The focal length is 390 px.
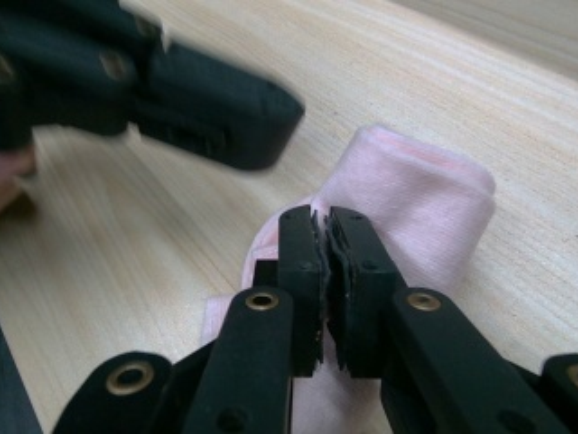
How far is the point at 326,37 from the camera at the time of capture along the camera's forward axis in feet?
0.59

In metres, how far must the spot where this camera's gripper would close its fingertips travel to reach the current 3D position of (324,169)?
0.05

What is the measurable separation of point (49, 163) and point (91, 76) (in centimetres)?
12.8

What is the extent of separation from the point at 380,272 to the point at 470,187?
0.098 feet

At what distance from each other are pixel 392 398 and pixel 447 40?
145 millimetres

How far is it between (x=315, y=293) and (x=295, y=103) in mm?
51

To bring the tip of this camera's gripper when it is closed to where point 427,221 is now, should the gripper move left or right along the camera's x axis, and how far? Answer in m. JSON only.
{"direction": "right", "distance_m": 0.023}

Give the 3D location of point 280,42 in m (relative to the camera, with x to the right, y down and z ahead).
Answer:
(-0.004, -0.083, 0.186)

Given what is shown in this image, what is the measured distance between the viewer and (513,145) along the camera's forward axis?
0.13m

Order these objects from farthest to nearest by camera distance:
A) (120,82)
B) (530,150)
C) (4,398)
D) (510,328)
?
1. (4,398)
2. (530,150)
3. (510,328)
4. (120,82)

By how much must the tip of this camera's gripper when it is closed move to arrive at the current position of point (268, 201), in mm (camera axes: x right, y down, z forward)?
(-16, -14, 37)

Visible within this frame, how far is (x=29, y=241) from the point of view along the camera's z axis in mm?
171

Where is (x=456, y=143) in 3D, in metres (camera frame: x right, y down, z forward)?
(0.060, -0.026, 0.140)

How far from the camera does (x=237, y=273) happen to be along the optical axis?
13.8cm

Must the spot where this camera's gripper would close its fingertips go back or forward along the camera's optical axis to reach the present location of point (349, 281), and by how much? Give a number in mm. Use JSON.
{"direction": "back", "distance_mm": 36}

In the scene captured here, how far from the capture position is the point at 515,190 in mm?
127

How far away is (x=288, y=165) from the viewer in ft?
0.51

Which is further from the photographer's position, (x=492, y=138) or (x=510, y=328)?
(x=492, y=138)

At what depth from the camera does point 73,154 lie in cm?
18.8

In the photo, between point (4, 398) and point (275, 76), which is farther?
point (4, 398)

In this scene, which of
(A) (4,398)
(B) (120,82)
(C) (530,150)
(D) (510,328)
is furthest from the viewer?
(A) (4,398)

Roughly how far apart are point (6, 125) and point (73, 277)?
92 mm

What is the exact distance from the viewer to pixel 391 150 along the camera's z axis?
8.8 cm

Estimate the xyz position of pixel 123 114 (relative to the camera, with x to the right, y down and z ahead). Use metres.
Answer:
(-0.039, -0.024, 0.093)

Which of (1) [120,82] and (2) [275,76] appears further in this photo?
(2) [275,76]

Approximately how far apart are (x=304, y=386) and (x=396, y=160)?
0.06 meters

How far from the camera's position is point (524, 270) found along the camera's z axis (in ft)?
0.38
